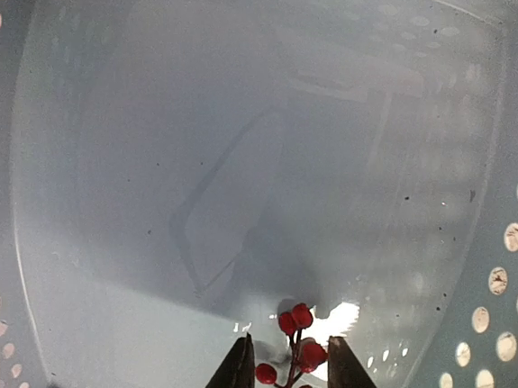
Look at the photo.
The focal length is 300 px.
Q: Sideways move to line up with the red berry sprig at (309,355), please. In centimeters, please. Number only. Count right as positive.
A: 0.7
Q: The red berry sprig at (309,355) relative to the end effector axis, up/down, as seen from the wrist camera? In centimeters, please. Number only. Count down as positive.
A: 1.3
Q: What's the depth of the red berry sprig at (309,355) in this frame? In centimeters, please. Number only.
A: 10.5
